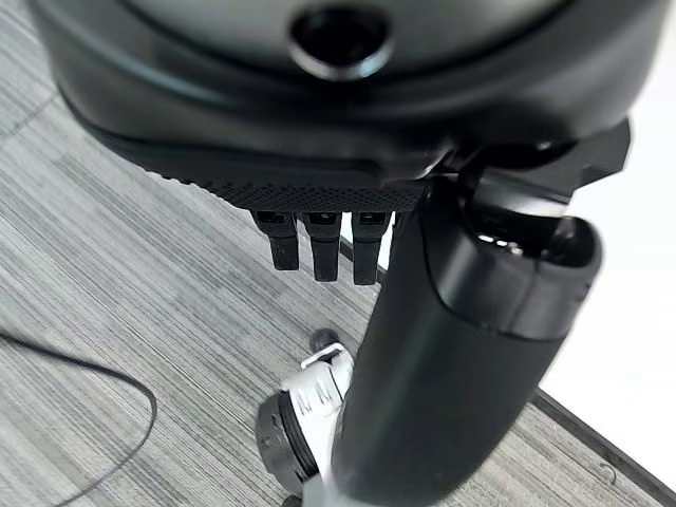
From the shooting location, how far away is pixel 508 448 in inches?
22.77

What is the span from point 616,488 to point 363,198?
0.79 meters

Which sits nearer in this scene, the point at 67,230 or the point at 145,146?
the point at 145,146

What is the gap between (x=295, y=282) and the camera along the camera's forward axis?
63.0 centimetres

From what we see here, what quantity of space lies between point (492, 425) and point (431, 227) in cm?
4.4

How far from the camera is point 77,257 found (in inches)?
24.97

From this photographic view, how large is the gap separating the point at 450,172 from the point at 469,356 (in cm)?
3.5

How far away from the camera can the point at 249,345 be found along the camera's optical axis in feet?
1.98

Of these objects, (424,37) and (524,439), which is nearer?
(424,37)

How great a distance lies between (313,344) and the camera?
60.7 cm

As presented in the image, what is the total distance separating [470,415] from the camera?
0.07 m

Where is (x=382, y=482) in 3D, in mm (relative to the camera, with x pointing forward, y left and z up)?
(87, -8, -58)

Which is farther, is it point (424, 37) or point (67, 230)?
point (67, 230)

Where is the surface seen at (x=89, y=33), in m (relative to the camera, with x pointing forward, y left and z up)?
(0.043, 0.036, 0.032)

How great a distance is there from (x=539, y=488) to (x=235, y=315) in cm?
63.2

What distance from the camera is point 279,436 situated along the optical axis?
28.5cm

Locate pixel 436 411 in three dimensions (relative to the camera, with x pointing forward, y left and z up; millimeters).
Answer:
(69, -18, -31)

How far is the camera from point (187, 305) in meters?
0.62

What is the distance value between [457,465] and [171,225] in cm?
70.9

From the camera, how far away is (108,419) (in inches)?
22.67
